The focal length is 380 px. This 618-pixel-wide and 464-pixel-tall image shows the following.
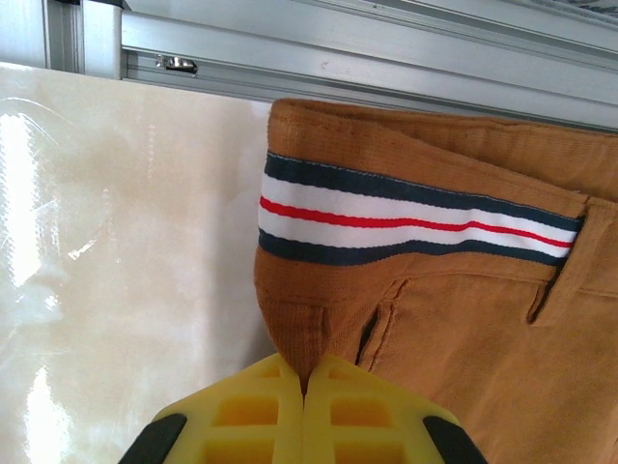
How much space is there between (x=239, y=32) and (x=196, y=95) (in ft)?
0.092

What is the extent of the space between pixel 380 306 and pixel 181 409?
0.076 m

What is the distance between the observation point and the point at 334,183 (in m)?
0.091

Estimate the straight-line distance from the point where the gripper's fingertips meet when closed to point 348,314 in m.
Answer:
0.022

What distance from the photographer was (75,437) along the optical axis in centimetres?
12.8

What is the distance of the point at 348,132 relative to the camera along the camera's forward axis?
8.9cm

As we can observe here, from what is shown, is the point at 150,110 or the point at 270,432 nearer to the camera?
the point at 270,432

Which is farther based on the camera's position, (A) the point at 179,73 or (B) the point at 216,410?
(A) the point at 179,73

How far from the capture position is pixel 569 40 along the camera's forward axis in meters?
0.143

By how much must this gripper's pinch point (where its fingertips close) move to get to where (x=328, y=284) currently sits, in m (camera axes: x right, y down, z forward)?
(0.006, -0.022, 0.003)

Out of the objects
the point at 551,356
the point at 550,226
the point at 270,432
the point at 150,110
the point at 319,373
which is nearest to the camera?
the point at 270,432

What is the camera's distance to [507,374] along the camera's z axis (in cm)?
15.8

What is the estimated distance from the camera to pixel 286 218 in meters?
0.092

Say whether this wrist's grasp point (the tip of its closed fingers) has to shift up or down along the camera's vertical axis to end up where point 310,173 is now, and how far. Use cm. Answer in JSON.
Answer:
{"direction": "up", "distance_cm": 4.9}

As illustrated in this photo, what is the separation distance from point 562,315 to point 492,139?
0.086 meters

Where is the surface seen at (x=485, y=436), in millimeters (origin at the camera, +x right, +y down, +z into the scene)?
(81, 89, 166)

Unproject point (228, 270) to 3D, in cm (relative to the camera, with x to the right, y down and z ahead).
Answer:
(-2.4, 1.1, 12.4)

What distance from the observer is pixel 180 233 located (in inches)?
4.58

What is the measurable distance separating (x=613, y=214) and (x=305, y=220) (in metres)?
0.126

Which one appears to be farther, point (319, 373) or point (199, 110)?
point (199, 110)

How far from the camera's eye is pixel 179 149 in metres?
0.109

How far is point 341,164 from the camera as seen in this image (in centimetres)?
9.1

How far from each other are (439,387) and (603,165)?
102 millimetres

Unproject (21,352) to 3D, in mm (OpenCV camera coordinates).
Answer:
(-86, 36, 115)

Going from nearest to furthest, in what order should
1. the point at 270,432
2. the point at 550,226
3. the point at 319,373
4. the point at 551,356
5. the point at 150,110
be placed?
the point at 270,432
the point at 319,373
the point at 150,110
the point at 550,226
the point at 551,356

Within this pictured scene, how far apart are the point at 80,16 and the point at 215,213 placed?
0.068 metres

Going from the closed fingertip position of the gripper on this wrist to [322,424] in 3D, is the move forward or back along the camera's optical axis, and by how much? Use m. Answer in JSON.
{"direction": "back", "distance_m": 0.031}
